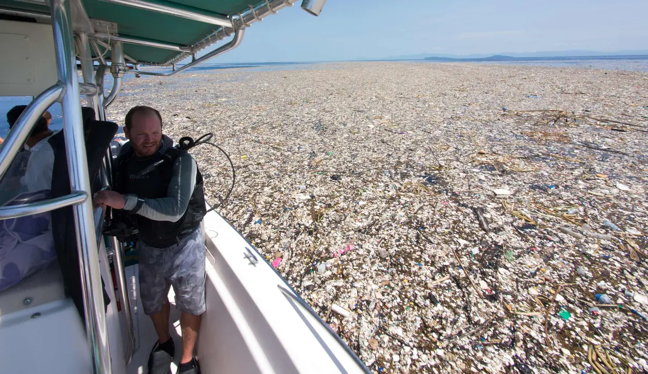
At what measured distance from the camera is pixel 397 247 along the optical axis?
300 cm

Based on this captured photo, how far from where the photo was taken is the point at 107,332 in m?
1.07

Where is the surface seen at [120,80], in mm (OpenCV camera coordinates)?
(-1449, -754, 2133)

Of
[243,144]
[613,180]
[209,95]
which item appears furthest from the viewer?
[209,95]

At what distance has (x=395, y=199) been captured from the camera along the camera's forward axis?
390 centimetres

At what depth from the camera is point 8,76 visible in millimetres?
1414

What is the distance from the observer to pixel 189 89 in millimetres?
14453

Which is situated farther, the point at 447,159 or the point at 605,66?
the point at 605,66

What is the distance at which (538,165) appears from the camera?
186 inches

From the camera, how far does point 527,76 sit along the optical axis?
1617 cm

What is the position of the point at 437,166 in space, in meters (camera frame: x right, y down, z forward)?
(1.83, -0.33, 4.83)

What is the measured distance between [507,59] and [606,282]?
3579 inches

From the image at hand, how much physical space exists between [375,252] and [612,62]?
5117cm

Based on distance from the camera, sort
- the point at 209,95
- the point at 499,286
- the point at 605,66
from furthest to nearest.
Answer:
the point at 605,66
the point at 209,95
the point at 499,286

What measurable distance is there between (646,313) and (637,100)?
10.2m

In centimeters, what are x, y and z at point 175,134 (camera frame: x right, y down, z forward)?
(-339, -119, 682)

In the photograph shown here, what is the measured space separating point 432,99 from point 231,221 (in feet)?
29.9

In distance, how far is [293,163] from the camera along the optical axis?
5.14 metres

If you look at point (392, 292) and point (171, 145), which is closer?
point (171, 145)

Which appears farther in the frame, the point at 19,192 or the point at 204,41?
the point at 204,41

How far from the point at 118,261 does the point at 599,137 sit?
7865 millimetres

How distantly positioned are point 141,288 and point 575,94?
1346 cm

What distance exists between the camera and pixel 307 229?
11.0ft
